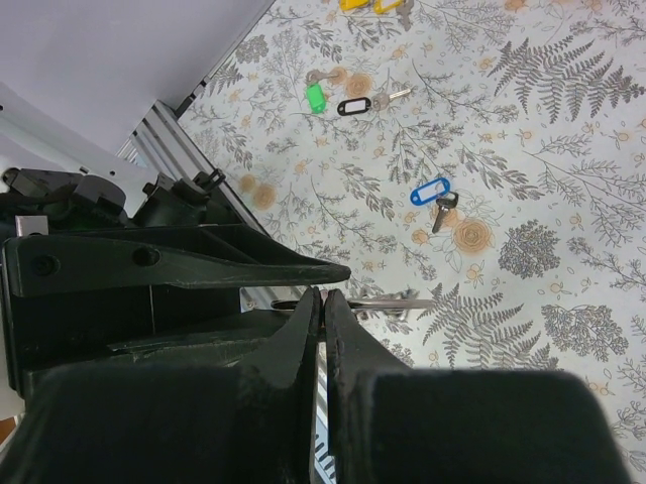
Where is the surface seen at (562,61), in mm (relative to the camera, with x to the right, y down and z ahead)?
(263, -207, 434)

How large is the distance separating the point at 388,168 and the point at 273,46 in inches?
11.87

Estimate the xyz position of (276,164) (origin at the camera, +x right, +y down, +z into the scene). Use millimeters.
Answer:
(-73, -119, 574)

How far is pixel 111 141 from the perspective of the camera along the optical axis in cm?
72.7

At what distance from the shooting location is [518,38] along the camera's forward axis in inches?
18.13

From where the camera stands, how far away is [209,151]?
25.07 inches

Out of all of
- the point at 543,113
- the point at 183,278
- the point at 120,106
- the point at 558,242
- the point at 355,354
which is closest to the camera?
the point at 355,354

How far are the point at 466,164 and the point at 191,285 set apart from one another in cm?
38.6

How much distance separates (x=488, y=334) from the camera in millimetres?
411

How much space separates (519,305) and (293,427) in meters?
0.41

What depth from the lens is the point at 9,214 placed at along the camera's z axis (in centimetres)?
22.6

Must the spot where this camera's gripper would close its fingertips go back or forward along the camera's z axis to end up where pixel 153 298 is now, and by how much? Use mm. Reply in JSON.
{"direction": "forward", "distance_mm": 30}

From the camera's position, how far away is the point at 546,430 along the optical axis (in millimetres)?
31

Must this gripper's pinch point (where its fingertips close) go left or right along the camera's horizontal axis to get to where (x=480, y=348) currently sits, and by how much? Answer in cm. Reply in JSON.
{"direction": "right", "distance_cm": 16.2}

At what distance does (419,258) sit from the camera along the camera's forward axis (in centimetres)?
45.8

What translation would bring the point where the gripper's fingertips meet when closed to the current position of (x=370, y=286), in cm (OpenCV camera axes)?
(5.4, 3.0, 32.7)

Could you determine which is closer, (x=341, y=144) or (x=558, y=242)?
(x=558, y=242)

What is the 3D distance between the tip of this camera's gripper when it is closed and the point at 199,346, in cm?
5.3

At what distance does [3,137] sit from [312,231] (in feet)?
1.08

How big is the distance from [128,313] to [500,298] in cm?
36.3

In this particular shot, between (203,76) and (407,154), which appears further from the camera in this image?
(203,76)

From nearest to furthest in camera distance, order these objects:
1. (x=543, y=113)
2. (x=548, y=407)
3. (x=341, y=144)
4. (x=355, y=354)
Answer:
(x=548, y=407) → (x=355, y=354) → (x=543, y=113) → (x=341, y=144)

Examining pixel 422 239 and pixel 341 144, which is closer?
pixel 422 239

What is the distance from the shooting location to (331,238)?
1.678ft

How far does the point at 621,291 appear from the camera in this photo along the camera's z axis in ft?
1.21

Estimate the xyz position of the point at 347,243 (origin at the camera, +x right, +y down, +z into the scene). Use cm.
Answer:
(2.7, -0.4, 50.1)

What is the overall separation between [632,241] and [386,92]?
328mm
